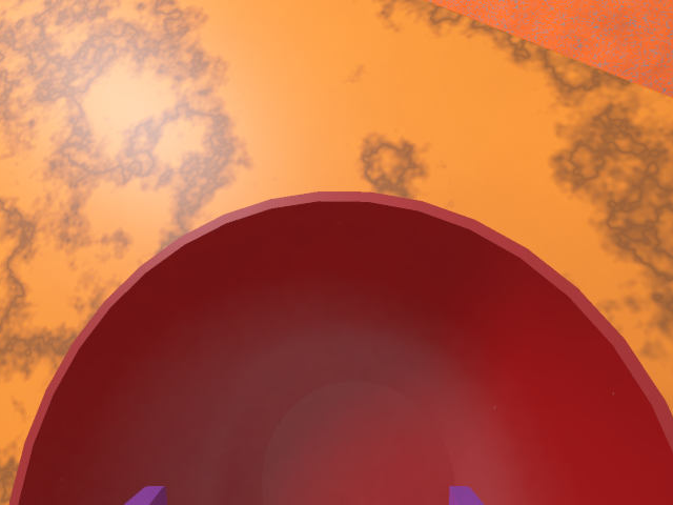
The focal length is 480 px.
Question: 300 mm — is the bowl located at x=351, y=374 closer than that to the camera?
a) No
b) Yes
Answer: b) Yes

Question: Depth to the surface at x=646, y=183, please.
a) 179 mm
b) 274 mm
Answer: a) 179 mm

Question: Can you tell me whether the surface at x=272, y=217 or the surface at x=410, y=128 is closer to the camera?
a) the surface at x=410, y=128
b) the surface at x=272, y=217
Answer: b) the surface at x=272, y=217

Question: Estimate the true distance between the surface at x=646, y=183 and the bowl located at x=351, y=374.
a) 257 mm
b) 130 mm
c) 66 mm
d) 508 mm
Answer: b) 130 mm

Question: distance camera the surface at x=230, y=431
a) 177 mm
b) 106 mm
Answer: a) 177 mm

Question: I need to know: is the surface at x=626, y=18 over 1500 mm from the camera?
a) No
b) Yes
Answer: a) No

